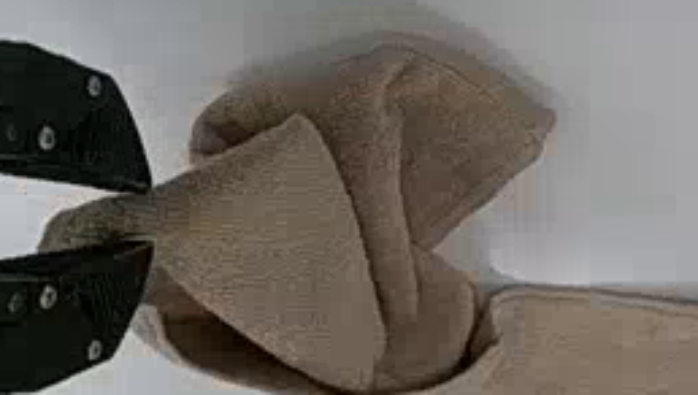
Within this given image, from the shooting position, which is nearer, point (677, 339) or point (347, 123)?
point (347, 123)

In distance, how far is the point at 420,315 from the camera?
0.951ft

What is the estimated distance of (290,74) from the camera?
0.878ft

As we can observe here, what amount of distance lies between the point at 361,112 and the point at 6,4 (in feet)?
0.555

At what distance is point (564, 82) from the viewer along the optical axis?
0.254m

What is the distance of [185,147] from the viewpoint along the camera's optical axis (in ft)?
0.975

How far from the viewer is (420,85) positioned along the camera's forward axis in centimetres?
24.8

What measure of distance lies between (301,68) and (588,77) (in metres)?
0.125

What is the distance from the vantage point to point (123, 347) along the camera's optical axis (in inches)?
15.50

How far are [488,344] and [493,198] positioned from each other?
0.275ft

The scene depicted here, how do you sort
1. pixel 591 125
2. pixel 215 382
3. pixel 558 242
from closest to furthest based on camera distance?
pixel 591 125 → pixel 558 242 → pixel 215 382

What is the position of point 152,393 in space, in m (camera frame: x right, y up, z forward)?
(-0.142, -0.142, 0.419)

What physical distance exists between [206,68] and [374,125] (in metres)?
0.088

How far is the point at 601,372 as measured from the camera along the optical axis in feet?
1.120

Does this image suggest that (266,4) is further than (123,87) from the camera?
No

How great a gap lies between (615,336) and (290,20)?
24.5 cm

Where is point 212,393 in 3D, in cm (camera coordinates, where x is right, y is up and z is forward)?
(-9.7, -13.9, 41.1)

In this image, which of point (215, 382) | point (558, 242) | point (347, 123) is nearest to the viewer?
point (347, 123)

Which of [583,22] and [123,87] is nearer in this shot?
[583,22]

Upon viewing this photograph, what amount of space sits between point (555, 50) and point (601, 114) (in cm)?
3.8

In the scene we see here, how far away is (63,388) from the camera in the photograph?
0.428 m

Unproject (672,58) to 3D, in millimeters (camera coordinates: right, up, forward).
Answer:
(134, 58, 243)

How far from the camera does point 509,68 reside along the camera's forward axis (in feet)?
0.834
